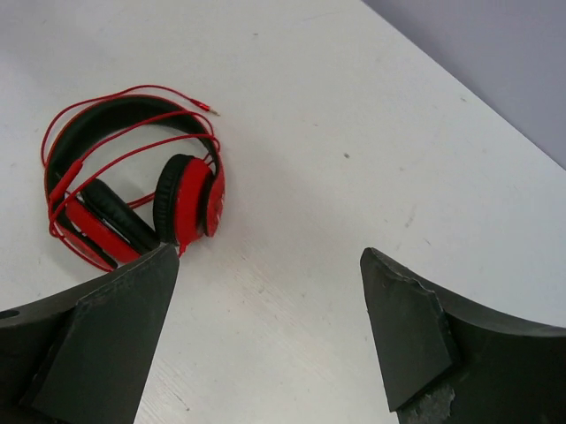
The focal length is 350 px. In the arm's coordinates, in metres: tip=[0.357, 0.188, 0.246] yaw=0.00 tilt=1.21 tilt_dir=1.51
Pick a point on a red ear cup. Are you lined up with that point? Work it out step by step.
Red ear cup: at (91, 225)
Where the gripper would land, going straight down: (240, 299)
Gap right in the picture ≈ -0.129 m
Gap up in the picture ≈ 0.050 m
Picture right, in the arm's axes = (cos(yaw), sin(yaw)) = (cos(0.00), sin(0.00)) = (1.000, 0.000)
Picture up, in the arm's axes = (-sin(yaw), cos(yaw)) = (0.000, 1.000)
Move = gap right × picture right + gap up × picture up = -0.129 × (1.000, 0.000) + 0.050 × (0.000, 1.000) = (-0.129, 0.050) m
Goal = tip + move = (0.357, 0.188) + (-0.129, 0.050) = (0.228, 0.238) m
Length of the move = √((-0.129)² + 0.050²) = 0.138 m
Lined up (within 0.02 m)? 0.138 ≥ 0.02, so no
